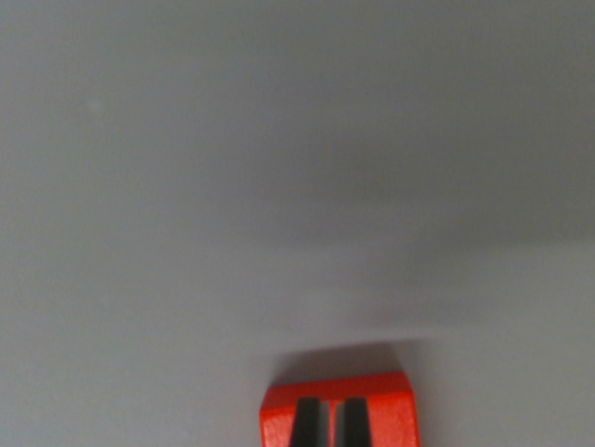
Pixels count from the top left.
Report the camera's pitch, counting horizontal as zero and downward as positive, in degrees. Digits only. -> 85
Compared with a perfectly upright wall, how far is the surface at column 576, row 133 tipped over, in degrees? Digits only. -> 90
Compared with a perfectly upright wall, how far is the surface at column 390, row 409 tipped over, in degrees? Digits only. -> 80
